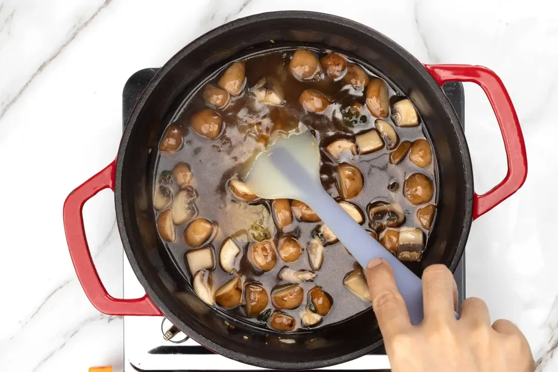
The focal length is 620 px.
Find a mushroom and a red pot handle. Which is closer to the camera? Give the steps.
Mushroom: pixel (377, 97), depth ≈ 46.9 cm
Red pot handle: pixel (503, 123), depth ≈ 42.6 cm
Depths: 42.6 < 46.9
Answer: red pot handle
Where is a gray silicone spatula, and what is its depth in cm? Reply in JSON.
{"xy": [307, 188], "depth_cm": 45.6}
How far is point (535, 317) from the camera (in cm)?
53.5
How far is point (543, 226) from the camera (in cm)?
53.4
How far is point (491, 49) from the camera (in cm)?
53.3
